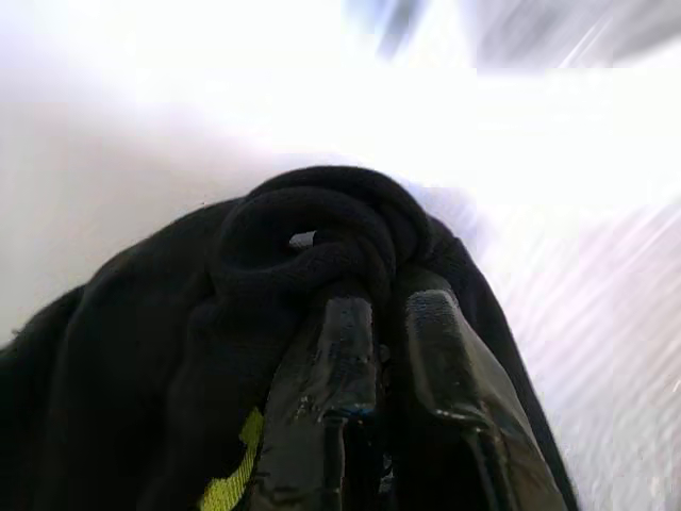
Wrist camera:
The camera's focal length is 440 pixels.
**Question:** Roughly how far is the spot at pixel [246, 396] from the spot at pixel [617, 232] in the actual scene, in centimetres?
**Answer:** 15.8

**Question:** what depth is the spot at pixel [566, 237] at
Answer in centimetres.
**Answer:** 16.1

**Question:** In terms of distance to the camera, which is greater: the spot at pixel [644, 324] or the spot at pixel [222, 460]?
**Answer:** spot at pixel [644, 324]

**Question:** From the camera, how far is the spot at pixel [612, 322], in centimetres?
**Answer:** 17.9

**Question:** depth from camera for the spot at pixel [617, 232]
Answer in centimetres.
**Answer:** 16.9

